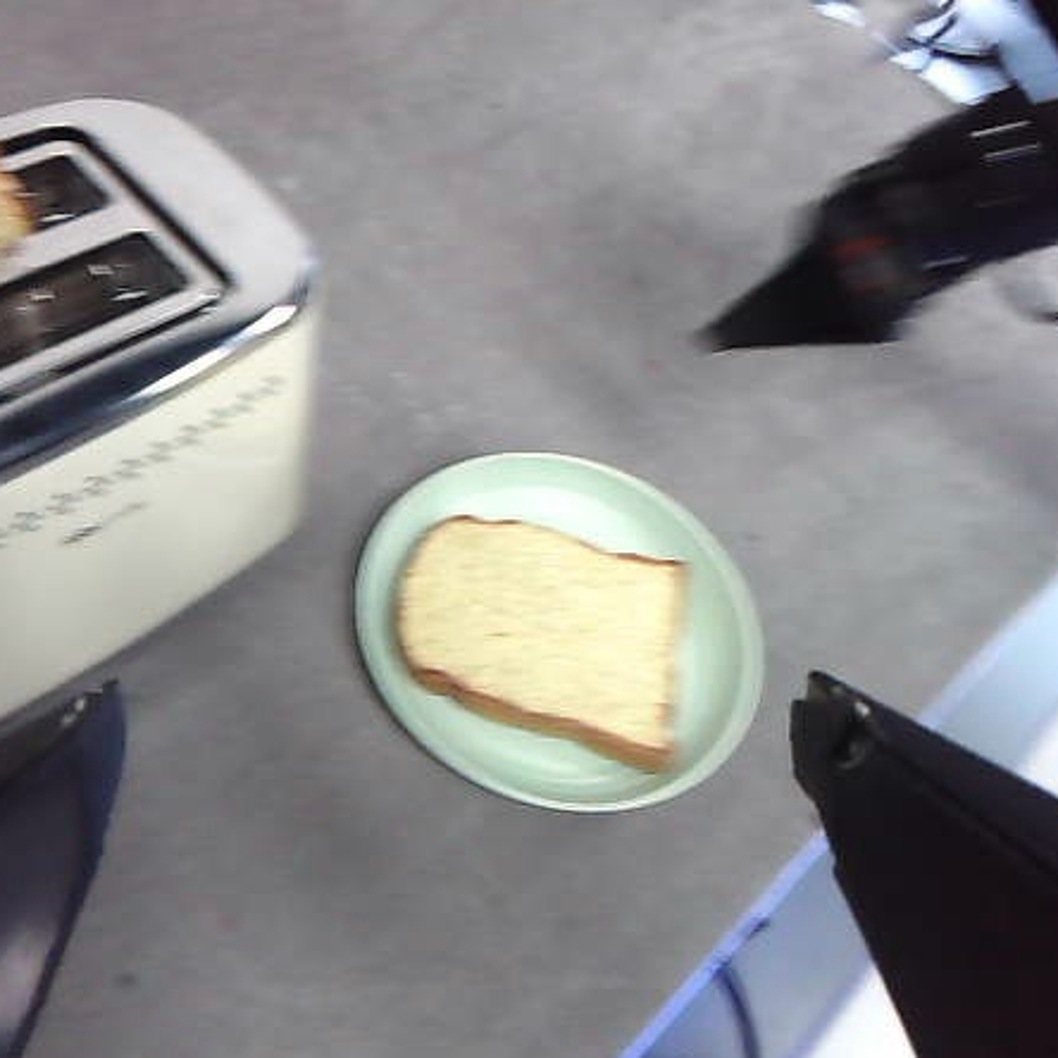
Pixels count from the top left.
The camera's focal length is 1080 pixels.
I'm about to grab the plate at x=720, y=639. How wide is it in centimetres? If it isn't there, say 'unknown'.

21.3

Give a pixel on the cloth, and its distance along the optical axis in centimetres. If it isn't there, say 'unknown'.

unknown

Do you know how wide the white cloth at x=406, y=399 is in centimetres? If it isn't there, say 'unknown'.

unknown

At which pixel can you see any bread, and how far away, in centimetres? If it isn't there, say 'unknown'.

x=544, y=635, 54.1 cm

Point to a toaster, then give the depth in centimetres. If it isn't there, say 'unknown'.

x=39, y=544, 39.7 cm

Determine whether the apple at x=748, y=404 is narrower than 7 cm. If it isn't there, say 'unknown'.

unknown

